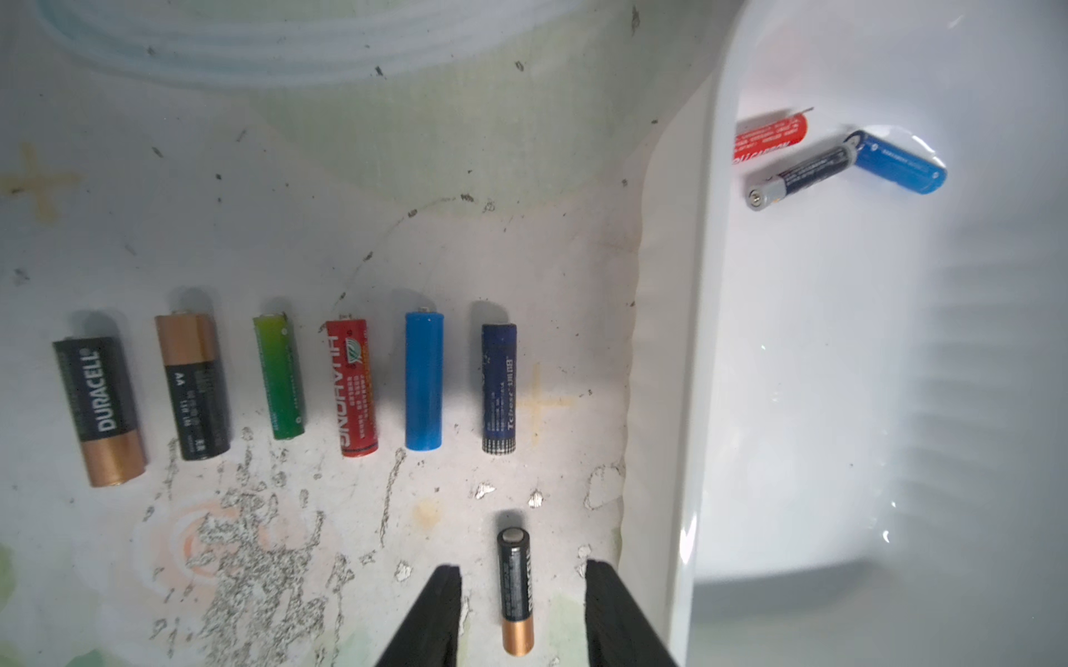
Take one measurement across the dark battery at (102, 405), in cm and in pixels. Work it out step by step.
Physical span ~ 4.8 cm
Opposite edges: (84, 338), (123, 482)
Apparent span = sqrt((123 - 84)**2 + (482 - 338)**2) = 149 px
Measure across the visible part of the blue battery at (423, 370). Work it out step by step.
Physical span ~ 4.8 cm
Opposite edges: (423, 450), (424, 312)
Apparent span = sqrt((424 - 423)**2 + (450 - 312)**2) = 138 px
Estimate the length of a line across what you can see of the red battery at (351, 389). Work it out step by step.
Physical span ~ 4.6 cm
Opposite edges: (345, 320), (358, 455)
Apparent span = sqrt((358 - 345)**2 + (455 - 320)**2) = 136 px
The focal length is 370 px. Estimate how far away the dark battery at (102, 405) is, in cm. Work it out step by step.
Depth = focal length * physical span / apparent span = 370 * 4.8 / 149 = 11.9 cm
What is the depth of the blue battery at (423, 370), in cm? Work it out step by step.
Depth = focal length * physical span / apparent span = 370 * 4.8 / 138 = 12.9 cm
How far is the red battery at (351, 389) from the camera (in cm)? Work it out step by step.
Depth = focal length * physical span / apparent span = 370 * 4.6 / 136 = 12.5 cm
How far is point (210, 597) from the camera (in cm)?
15.2
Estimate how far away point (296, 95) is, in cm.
13.0
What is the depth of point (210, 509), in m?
0.147
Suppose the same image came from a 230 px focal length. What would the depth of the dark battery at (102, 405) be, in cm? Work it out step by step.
Depth = focal length * physical span / apparent span = 230 * 4.8 / 149 = 7.4 cm
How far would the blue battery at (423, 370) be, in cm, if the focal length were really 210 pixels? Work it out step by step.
Depth = focal length * physical span / apparent span = 210 * 4.8 / 138 = 7.3 cm
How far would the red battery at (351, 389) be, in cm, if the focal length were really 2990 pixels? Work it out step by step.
Depth = focal length * physical span / apparent span = 2990 * 4.6 / 136 = 101.1 cm
